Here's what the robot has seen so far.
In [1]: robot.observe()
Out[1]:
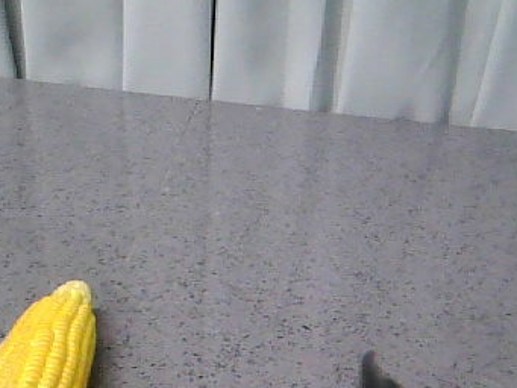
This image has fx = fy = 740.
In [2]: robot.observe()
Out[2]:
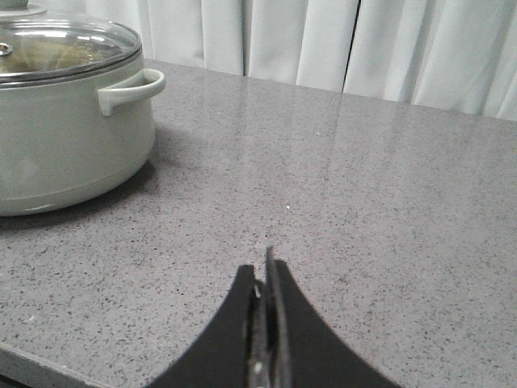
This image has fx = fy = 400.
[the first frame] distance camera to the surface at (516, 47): 72.6 centimetres.
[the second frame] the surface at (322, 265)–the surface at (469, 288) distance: 12.3 centimetres.
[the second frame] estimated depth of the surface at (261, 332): 9.6 centimetres.
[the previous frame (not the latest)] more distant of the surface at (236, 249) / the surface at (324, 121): The surface at (324, 121).
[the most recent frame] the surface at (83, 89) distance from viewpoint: 33.6 centimetres.
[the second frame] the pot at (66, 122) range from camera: 33.9 centimetres.
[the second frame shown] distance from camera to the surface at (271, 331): 9.4 centimetres.
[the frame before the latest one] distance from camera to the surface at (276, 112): 75.1 centimetres.
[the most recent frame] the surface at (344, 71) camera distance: 72.7 centimetres.
